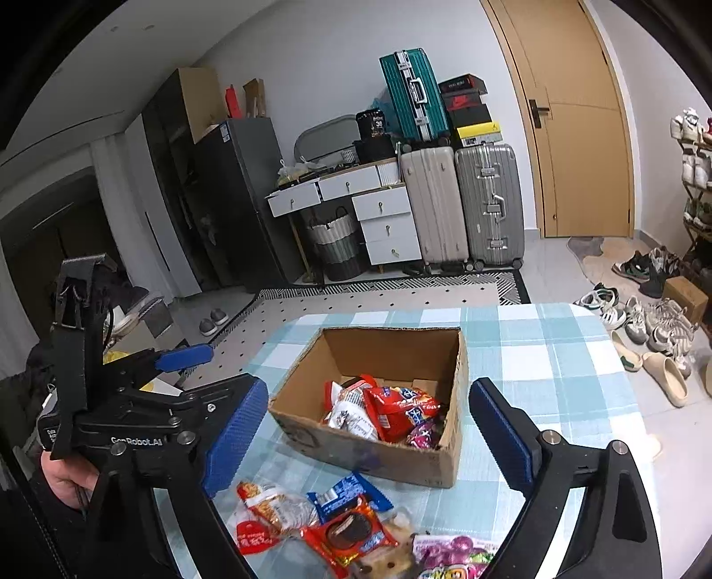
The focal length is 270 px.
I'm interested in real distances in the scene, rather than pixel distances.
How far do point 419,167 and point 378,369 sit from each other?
1.508 metres

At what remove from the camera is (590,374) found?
11.92 inches

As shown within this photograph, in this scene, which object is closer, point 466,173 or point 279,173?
point 466,173

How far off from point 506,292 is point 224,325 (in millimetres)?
2175

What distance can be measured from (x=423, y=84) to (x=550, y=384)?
1769 millimetres

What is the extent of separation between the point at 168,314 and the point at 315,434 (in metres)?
2.028

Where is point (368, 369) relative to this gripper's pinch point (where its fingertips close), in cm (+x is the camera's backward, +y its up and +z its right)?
(-28.8, -5.7, -0.1)

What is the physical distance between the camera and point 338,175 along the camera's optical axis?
1.724 metres

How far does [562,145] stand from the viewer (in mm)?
1467

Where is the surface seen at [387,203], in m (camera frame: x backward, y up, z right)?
(-1.741, 0.709, 0.129)

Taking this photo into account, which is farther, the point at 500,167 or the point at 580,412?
the point at 500,167

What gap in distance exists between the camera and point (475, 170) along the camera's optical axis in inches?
55.23

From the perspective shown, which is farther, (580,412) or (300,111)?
(300,111)

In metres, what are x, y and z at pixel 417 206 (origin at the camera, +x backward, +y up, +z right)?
(-1.686, 0.671, 0.322)

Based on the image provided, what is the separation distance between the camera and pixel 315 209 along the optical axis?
2.218 metres

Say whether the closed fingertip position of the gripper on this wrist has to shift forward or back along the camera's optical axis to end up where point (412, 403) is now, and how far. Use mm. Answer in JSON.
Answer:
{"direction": "forward", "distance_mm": 173}

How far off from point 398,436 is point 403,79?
1.856m

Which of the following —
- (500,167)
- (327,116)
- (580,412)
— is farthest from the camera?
(327,116)

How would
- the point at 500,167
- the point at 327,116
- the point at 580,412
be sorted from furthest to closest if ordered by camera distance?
the point at 327,116 > the point at 500,167 > the point at 580,412

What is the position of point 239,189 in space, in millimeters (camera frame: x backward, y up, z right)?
(-2050, 1046, -1131)

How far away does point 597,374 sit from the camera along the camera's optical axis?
0.297 meters

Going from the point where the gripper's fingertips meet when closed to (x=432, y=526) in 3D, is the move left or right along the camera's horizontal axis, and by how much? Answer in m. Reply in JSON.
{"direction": "right", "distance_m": 0.067}

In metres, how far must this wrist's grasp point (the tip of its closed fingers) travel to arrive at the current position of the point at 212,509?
0.095

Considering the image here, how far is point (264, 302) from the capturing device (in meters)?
2.326

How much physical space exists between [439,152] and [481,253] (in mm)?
724

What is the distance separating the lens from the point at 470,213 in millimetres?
1595

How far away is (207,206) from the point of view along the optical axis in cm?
226.6
